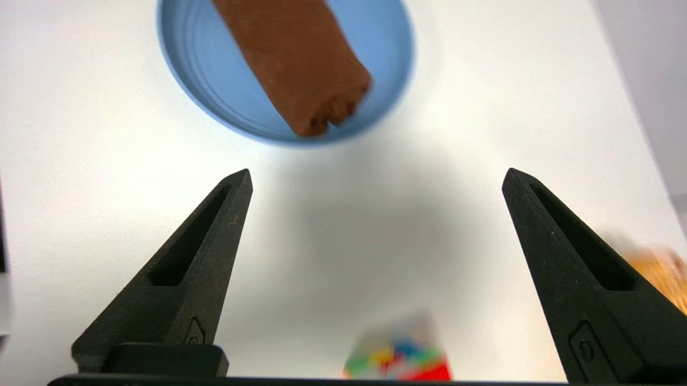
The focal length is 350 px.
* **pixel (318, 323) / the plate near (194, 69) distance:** 218 mm
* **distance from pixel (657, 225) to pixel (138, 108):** 530 mm
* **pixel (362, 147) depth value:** 307 mm
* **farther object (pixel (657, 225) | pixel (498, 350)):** pixel (657, 225)
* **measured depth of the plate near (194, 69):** 269 mm
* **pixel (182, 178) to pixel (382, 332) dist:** 195 mm
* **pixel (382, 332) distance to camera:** 276 mm
